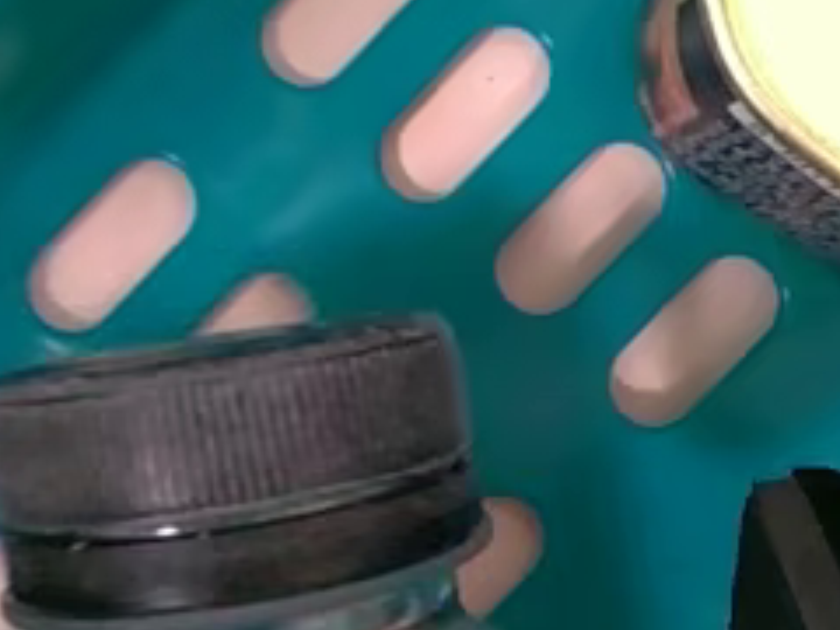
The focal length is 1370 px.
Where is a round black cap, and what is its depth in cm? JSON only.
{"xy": [246, 467], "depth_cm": 9.6}
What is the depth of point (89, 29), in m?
0.137
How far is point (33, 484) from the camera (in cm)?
10.1
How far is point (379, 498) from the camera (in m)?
0.100
